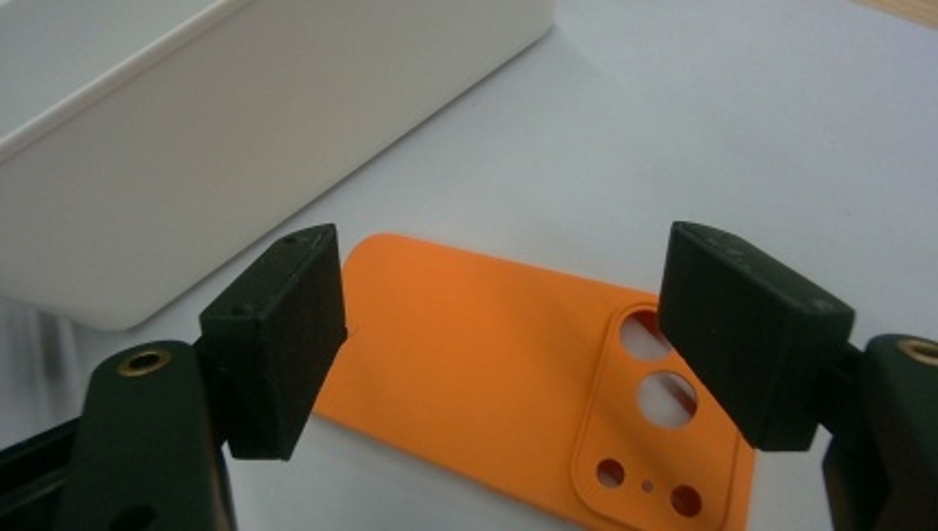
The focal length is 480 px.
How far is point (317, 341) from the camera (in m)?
0.091
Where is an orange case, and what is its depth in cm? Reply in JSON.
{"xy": [487, 375], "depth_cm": 16.0}
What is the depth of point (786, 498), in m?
0.135
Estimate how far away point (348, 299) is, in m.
0.187
